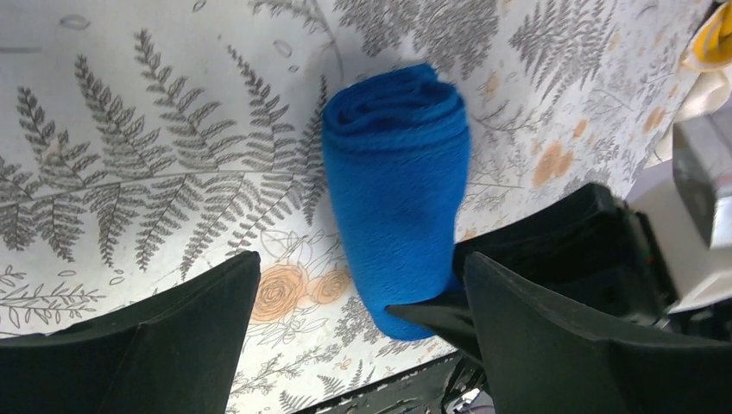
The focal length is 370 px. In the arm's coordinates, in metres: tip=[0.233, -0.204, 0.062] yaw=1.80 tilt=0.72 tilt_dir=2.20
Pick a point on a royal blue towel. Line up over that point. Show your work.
Royal blue towel: at (394, 120)
Spot straight below the gripper: (290, 197)
Offset right in the image: about 0.034 m
Offset up in the image: about 0.043 m
Image right, in the arm's axes = (cos(yaw), sin(yaw)) = (cos(1.80), sin(1.80)) = (-0.227, 0.974)
Image up, in the arm's axes = (-sin(yaw), cos(yaw)) = (-0.974, -0.227)
Move = offset right * image right + offset up * image up = 0.034 * (-0.227, 0.974) + 0.043 * (-0.974, -0.227) = (-0.050, 0.023) m
Target = tip + move = (0.233, -0.204) + (-0.050, 0.023) = (0.183, -0.181) m
Distance to move = sqrt((-0.050)^2 + 0.023^2) = 0.055 m
Lined up before the move (within 0.02 m)? 0.055 >= 0.02, so no
